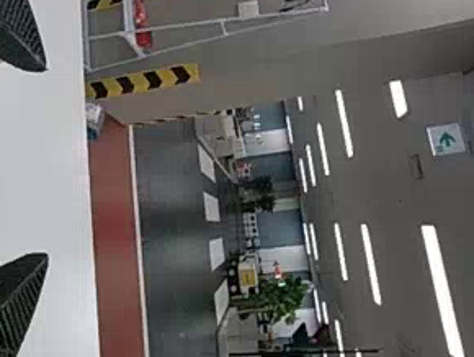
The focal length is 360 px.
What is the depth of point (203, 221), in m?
6.450
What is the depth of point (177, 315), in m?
4.118
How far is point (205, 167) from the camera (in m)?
7.629
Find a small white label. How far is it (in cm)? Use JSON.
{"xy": [447, 140], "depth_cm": 269.4}
